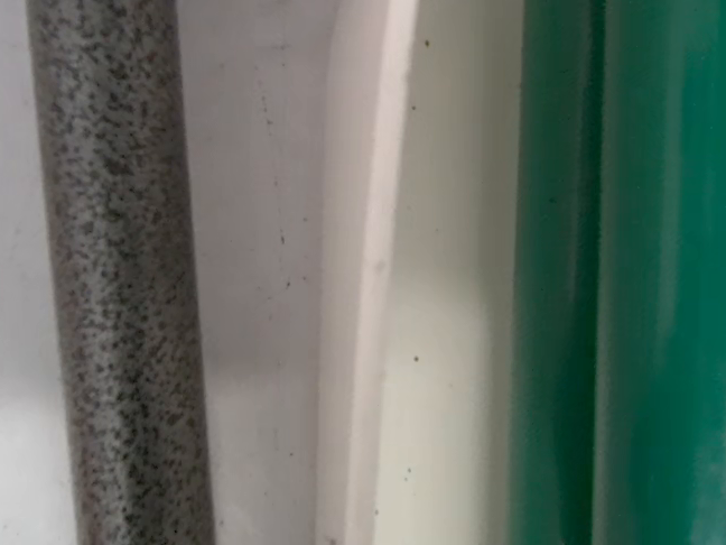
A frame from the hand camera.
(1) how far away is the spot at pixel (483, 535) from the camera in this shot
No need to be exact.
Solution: It's roughly 16 cm from the lens.
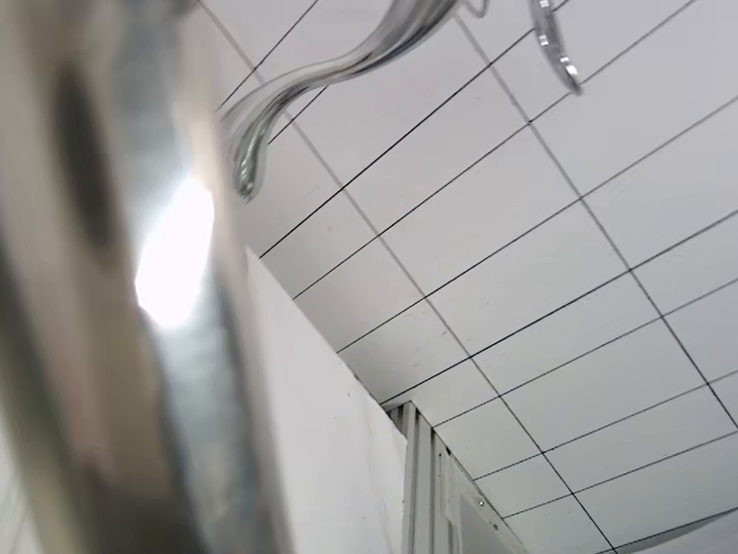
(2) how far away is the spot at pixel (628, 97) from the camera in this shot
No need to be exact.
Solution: It's roughly 55 cm from the lens.
